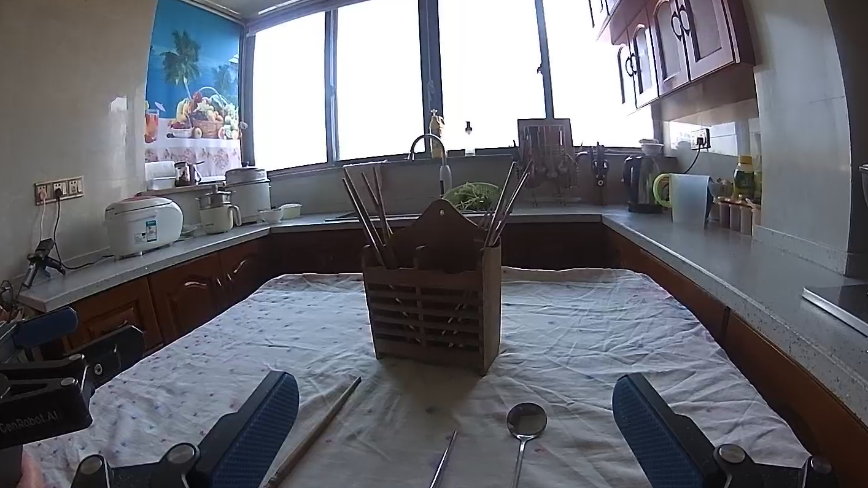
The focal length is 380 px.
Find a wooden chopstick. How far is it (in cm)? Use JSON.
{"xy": [310, 439], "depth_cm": 29.1}
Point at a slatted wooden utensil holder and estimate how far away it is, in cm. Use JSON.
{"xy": [433, 315], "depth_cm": 40.9}
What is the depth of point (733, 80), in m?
0.789
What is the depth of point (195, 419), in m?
0.300
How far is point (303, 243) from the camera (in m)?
1.578
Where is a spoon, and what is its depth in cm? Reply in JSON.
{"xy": [525, 420], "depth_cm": 29.8}
